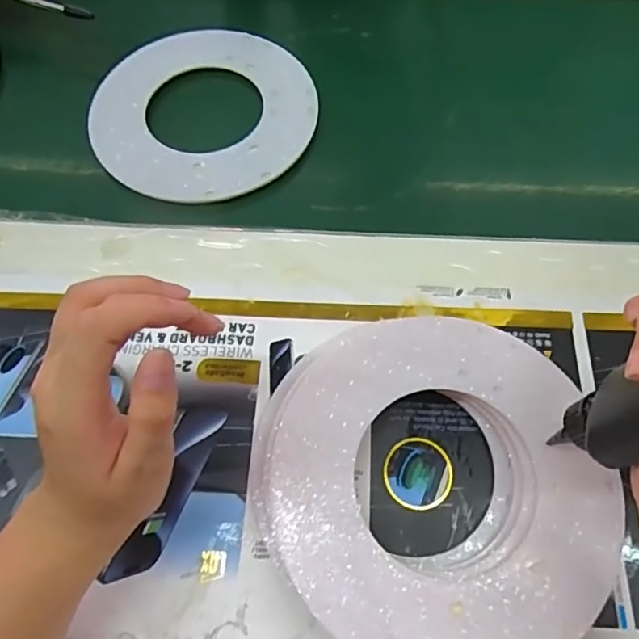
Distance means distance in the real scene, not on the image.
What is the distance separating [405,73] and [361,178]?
0.405 feet

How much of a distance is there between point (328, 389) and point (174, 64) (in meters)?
0.33

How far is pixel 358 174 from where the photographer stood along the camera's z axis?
45.2 cm

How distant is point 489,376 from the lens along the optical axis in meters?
0.34

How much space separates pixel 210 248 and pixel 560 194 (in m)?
0.29

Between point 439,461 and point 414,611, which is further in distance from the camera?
point 439,461

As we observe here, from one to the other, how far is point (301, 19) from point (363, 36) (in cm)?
7.0

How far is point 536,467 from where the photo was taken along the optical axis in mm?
312

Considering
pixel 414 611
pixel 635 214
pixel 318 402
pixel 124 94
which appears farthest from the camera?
pixel 124 94

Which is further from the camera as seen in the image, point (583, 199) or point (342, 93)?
point (342, 93)

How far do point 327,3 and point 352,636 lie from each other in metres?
0.55

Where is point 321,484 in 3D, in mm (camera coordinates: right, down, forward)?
(1, 93, 314)

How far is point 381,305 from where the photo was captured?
1.295 ft

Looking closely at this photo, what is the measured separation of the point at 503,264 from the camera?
41.1cm

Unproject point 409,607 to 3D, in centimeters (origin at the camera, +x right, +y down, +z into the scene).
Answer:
(4.8, 15.1, 29.1)

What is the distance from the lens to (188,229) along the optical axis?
1.423 feet

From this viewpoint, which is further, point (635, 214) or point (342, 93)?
point (342, 93)

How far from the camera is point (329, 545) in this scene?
302 millimetres

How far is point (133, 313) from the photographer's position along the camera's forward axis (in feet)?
0.73

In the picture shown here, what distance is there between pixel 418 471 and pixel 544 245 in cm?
20.0

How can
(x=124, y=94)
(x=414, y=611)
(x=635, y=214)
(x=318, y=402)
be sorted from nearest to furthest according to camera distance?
(x=414, y=611), (x=318, y=402), (x=635, y=214), (x=124, y=94)

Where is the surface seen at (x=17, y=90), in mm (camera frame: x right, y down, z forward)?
(-282, -215, 514)

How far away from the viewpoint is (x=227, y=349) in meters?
0.39
